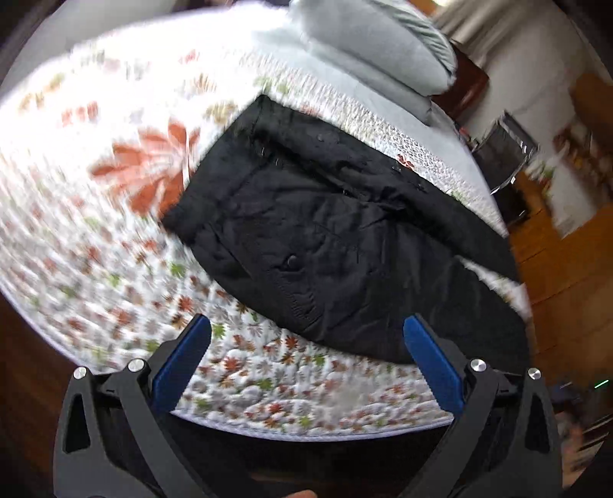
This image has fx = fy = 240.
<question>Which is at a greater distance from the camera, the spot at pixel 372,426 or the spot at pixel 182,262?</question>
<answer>the spot at pixel 372,426</answer>
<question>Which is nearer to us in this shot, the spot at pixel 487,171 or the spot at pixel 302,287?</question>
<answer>the spot at pixel 302,287</answer>
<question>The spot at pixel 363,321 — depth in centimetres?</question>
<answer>about 22.4 centimetres</answer>
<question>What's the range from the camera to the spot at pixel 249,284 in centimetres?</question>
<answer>about 18.7 centimetres</answer>
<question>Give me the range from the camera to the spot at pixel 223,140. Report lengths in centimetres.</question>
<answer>about 24.8 centimetres</answer>
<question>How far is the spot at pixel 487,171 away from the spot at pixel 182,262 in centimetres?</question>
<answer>about 185.7 centimetres</answer>
